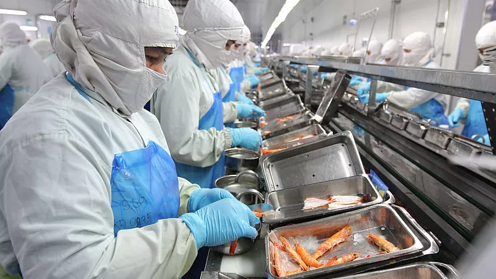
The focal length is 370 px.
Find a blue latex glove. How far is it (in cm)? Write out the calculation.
Pixel: (221, 222)
Edge pixels: (188, 227), (258, 219)
Size in the image = √((258 − 188)² + (227 − 219)²) = 70 px
Physical size ≈ 16.0 cm
Distance = focal length × physical size / size in the image = 370 × 16.0 / 70 = 84.6 cm
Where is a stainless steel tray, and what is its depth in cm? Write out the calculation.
Pixel: (319, 190)
Edge pixels: (263, 215), (375, 188)
Size in the image = √((375 − 263)² + (215 − 188)²) = 115 px
Physical size ≈ 33.9 cm
Distance = focal length × physical size / size in the image = 370 × 33.9 / 115 = 109.1 cm
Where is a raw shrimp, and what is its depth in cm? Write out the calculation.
Pixel: (333, 241)
Edge pixels: (313, 256), (351, 227)
Size in the image = √((351 − 313)² + (256 − 227)²) = 48 px
Physical size ≈ 11.6 cm
Distance = focal length × physical size / size in the image = 370 × 11.6 / 48 = 89.4 cm
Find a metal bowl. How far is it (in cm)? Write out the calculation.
Pixel: (241, 159)
Edge pixels: (225, 160), (259, 159)
Size in the image = √((259 − 225)² + (160 − 159)²) = 34 px
Physical size ≈ 14.1 cm
Distance = focal length × physical size / size in the image = 370 × 14.1 / 34 = 153.4 cm
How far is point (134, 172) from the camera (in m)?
0.76
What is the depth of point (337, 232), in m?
0.92
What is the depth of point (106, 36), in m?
0.72
